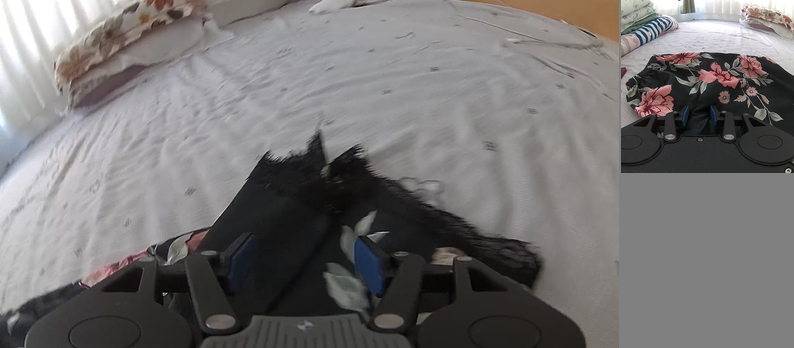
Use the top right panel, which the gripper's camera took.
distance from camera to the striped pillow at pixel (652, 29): 0.512m
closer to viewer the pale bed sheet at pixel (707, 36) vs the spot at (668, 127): the spot at (668, 127)
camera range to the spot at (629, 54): 0.367m
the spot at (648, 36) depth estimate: 0.481m
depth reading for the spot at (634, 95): 0.159m
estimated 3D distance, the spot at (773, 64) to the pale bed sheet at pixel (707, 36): 0.395m
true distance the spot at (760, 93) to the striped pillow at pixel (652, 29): 0.688m
